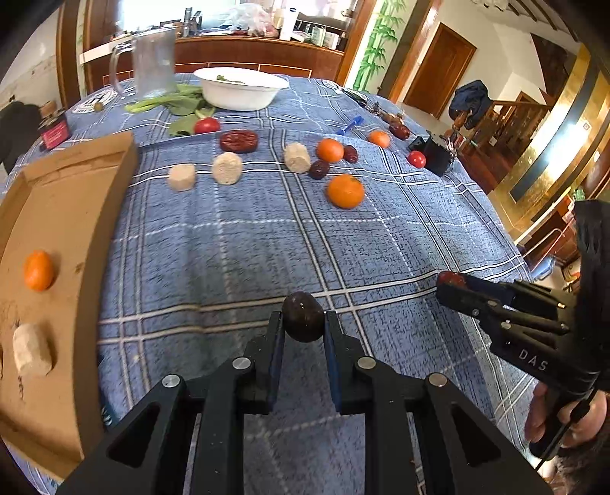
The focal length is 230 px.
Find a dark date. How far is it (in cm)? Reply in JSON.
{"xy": [303, 316], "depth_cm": 10.9}
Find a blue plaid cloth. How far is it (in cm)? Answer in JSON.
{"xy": [229, 248], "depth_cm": 17.1}
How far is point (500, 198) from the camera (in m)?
1.570
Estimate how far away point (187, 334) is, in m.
0.129
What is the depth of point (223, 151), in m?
0.237
